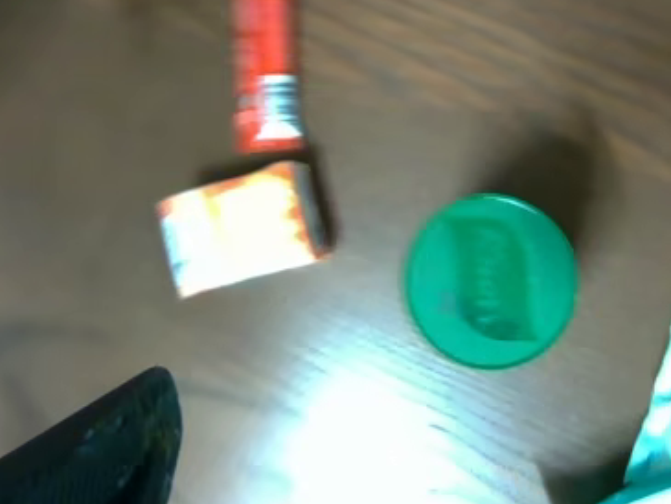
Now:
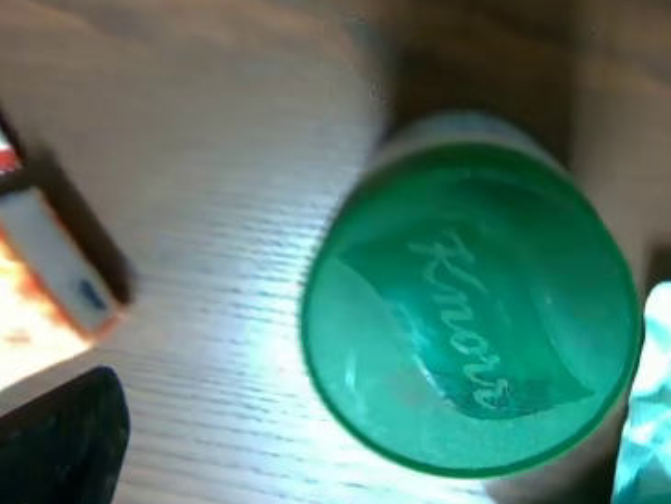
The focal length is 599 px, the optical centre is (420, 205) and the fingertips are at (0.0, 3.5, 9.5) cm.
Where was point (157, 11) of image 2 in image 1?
[410, 83]
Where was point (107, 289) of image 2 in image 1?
[324, 237]
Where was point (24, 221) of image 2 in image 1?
[300, 177]
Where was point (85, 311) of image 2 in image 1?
[315, 240]
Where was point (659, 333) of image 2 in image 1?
out of view
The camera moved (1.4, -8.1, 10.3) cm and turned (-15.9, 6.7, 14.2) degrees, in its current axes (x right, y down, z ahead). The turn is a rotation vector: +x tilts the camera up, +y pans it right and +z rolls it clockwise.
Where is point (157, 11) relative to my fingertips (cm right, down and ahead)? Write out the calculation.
Match in image 1: (410, 83)
Lens distortion: small
With the camera's turn undone = (410, 83) rotated by (15.9, -6.7, -14.2) degrees = (280, -90)
Disparity in x = 280 − 157 = 123 px
Pixels from centre = 280 − 420 = -140 px
Depth = (focal length × move right − pixels from centre × move ahead) ÷ disparity = (599 × 1.4 − (-140) × 10.3) ÷ 123 = (838.6 − (-1442)) ÷ 123 = 2280.6 ÷ 123 = 18.5 cm
Right of the camera = (x − centre x) × depth ÷ focal length = (157 − 420) × 18.5 ÷ 599 = -8.1 cm
Down from the camera = (y − centre y) × depth ÷ focal length = (11 − 205) × 18.5 ÷ 599 = -6.0 cm
From the fingertips = (right, down, depth) − fingertips = (-8.1, -6.0, 18.5) − (0.0, 3.5, 9.5) = (-8.1, -9.5, 9.0) cm
Would closing now pinch that exact spot? no
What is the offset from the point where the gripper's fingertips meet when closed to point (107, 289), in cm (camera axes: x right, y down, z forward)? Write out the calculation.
Match in image 1: (324, 237)
Lens distortion: small
With the camera's turn undone = (324, 237) rotated by (15.9, -6.7, -14.2) degrees = (238, 102)
Disparity in y = 102 − 289 = -187 px
Pixels from centre = 102 − 205 = -103 px
Depth = (focal length × move down − pixels from centre × move ahead) ÷ disparity = (599 × (-8.1) − (-103) × 10.3) ÷ (-187) = (-4851.9 − (-1060.9)) ÷ (-187) = -3791 ÷ (-187) = 20.3 cm
Right of the camera = (x − centre x) × depth ÷ focal length = (107 − 420) × 20.3 ÷ 599 = -10.6 cm
Down from the camera = (y − centre y) × depth ÷ focal length = (289 − 205) × 20.3 ÷ 599 = 2.8 cm
From the fingertips = (right, down, depth) − fingertips = (-10.6, 2.8, 20.3) − (0.0, 3.5, 9.5) = (-10.6, -0.7, 10.8) cm
Would closing now pinch that exact spot? no
